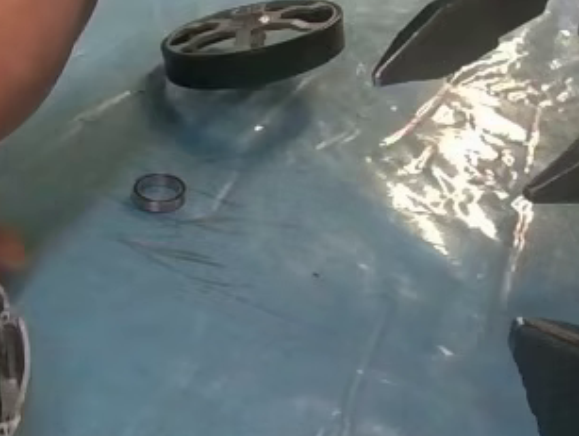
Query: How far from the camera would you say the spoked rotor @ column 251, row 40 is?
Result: 0.307 metres.
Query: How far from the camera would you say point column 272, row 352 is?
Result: 0.214 metres.
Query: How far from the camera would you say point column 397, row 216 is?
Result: 0.275 metres.
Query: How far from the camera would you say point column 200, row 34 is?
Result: 0.331 metres.
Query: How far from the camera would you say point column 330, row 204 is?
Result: 0.276 metres.
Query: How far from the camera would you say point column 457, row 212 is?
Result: 0.282 metres.
